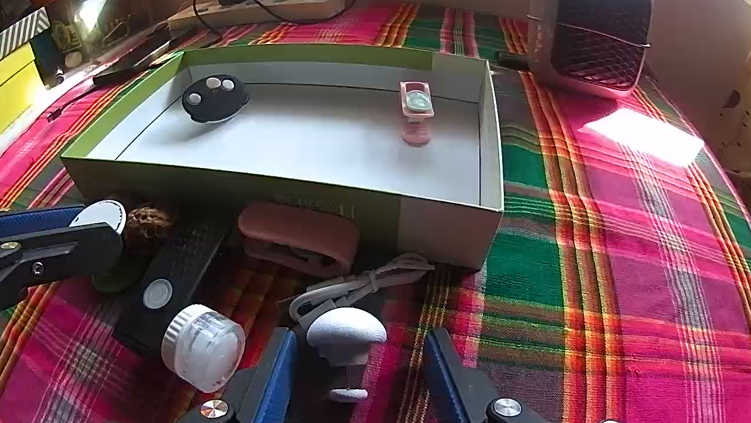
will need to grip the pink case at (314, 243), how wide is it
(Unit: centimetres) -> 2.3 cm
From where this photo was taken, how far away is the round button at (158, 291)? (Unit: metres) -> 0.122 m
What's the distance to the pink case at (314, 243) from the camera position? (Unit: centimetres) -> 13.5 cm
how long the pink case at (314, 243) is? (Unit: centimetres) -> 4.8 cm
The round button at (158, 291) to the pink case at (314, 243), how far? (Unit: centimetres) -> 6.3 cm
